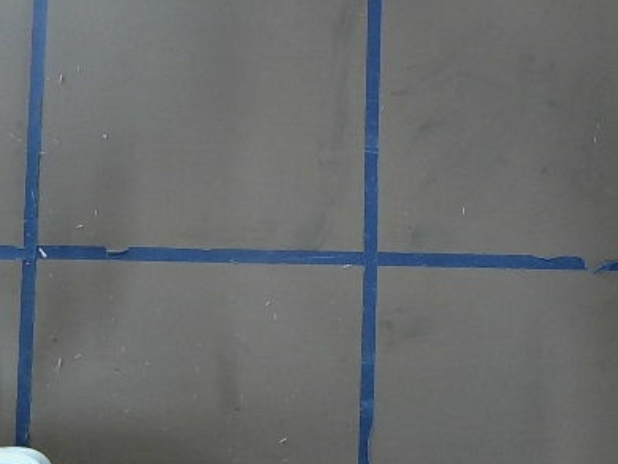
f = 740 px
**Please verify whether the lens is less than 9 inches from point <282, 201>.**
No

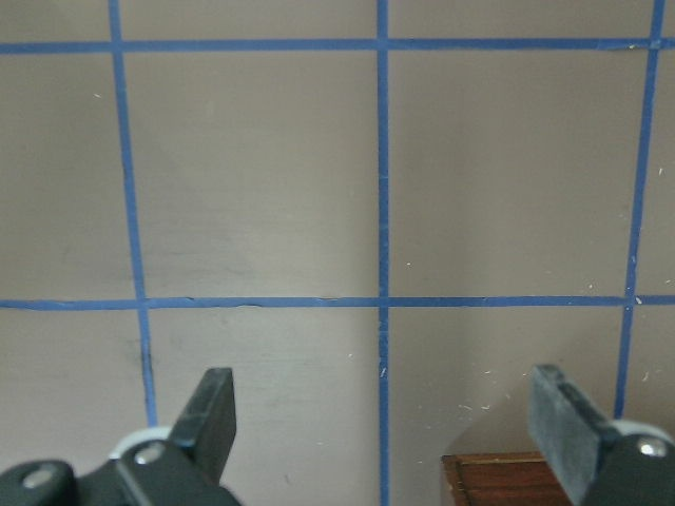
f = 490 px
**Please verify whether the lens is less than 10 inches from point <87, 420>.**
No

